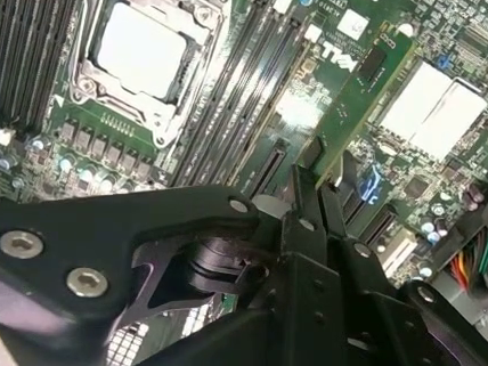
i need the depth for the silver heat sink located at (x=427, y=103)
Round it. Looking through the camera, the silver heat sink located at (x=427, y=103) is about 25 cm away.
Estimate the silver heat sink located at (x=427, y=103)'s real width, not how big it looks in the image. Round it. A grasp on the silver heat sink located at (x=427, y=103) requires a jaw opening of about 5 cm.
